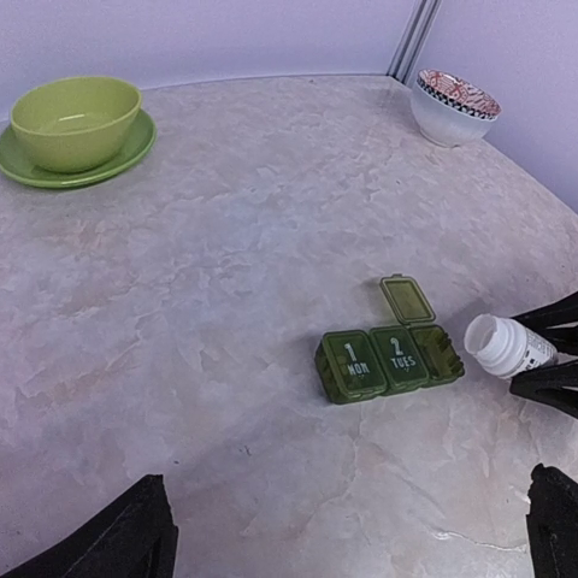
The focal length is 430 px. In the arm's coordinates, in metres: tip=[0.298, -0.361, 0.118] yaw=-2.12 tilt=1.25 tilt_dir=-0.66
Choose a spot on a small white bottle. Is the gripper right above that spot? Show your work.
Small white bottle: at (507, 349)
Spot straight below the gripper: (278, 558)
Error right in the picture ~ 0.107 m
Error up in the picture ~ 0.099 m
Picture right, in the arm's axes = (cos(yaw), sin(yaw)) = (cos(-2.12), sin(-2.12)) = (-0.522, -0.853)
Picture up, in the arm's axes = (-sin(yaw), cos(yaw)) = (0.853, -0.522)
Move = error right * picture right + error up * picture up = 0.107 * (-0.522, -0.853) + 0.099 * (0.853, -0.522) = (0.029, -0.143) m
Goal = tip + move = (0.298, -0.361) + (0.029, -0.143) = (0.327, -0.504) m
Distance to move = sqrt(0.029**2 + (-0.143)**2) = 0.146 m
Lined up (within 0.02 m)? 0.146 >= 0.02, so no
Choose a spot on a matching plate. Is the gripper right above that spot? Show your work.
Matching plate: at (12, 161)
Spot straight below the gripper: (278, 558)
Error right in the picture ~ -0.257 m
Error up in the picture ~ 0.236 m
Picture right, in the arm's axes = (cos(yaw), sin(yaw)) = (cos(-2.12), sin(-2.12)) = (-0.522, -0.853)
Picture up, in the arm's axes = (-sin(yaw), cos(yaw)) = (0.853, -0.522)
Move = error right * picture right + error up * picture up = -0.257 * (-0.522, -0.853) + 0.236 * (0.853, -0.522) = (0.335, 0.096) m
Goal = tip + move = (0.298, -0.361) + (0.335, 0.096) = (0.633, -0.265) m
Distance to move = sqrt(0.335**2 + 0.096**2) = 0.348 m
Lined up (within 0.02 m)? 0.348 >= 0.02, so no
